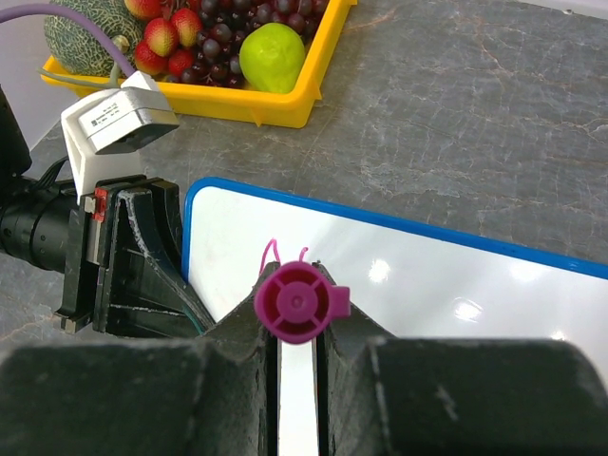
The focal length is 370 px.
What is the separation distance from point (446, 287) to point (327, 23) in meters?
0.315

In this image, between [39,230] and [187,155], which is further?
[187,155]

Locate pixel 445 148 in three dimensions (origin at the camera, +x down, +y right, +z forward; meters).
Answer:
(-0.078, 0.140, 0.364)

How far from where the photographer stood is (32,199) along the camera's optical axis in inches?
9.61

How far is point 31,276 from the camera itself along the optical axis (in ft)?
1.410

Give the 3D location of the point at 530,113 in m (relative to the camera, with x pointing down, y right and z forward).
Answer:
(-0.111, 0.221, 0.356)

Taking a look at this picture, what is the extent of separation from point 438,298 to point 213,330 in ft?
0.462

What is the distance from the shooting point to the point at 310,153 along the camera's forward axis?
400 mm

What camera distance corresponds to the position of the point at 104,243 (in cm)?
22.2

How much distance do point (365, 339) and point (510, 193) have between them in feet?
1.020

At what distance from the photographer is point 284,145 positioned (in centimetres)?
41.2

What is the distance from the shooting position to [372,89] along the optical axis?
412mm

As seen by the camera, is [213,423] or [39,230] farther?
[39,230]

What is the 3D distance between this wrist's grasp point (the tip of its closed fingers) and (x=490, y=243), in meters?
0.098

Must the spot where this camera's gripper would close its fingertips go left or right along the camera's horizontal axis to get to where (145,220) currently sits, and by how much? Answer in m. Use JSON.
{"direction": "left", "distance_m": 0.096}

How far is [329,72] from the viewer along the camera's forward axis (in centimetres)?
43.7

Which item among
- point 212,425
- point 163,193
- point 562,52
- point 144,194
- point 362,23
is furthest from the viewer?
point 362,23

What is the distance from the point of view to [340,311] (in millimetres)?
86

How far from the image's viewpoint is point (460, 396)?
0.032 meters

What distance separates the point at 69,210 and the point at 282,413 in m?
0.197

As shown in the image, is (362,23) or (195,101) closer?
(195,101)

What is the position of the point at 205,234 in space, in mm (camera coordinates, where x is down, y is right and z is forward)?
(4, -62, 239)

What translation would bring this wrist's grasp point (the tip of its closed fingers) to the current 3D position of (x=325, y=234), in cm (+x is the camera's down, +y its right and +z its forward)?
(-1.5, 1.5, 6.0)

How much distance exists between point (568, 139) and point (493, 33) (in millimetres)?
150

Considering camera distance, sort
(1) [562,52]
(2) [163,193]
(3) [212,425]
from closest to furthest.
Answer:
(3) [212,425] < (2) [163,193] < (1) [562,52]

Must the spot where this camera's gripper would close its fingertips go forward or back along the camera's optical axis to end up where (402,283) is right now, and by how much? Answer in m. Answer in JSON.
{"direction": "forward", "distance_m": 0.049}

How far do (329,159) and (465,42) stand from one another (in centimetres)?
20.3
